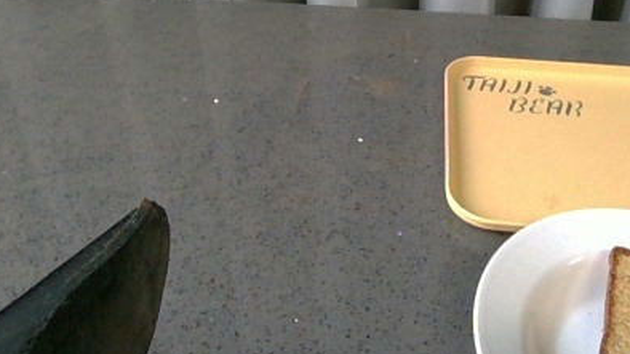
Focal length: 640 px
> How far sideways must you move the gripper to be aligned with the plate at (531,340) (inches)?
Something like 3.3 in to the right.
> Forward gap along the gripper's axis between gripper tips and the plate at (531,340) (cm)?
15.5 cm along the approach axis.
